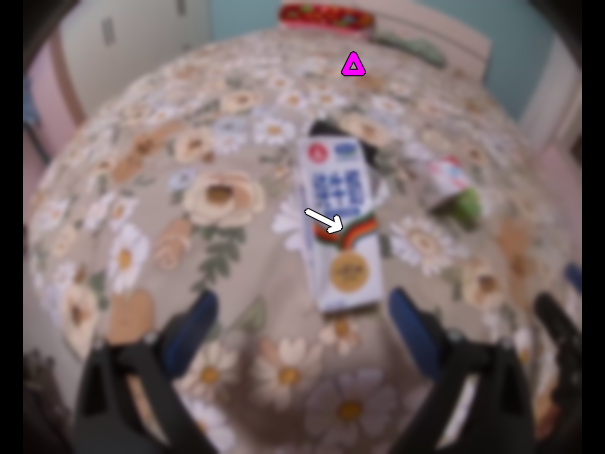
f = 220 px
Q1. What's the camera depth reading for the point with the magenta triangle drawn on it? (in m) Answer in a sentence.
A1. The range from the camera to the point with the magenta triangle drawn on it is 0.560 m.

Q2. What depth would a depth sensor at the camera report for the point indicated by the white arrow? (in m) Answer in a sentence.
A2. The point indicated by the white arrow has a depth from the camera of 0.142 m.

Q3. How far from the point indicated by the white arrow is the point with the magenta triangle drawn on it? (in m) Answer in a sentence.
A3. The vector from the point with the magenta triangle drawn on it to the point indicated by the white arrow has a length of 0.735 m.

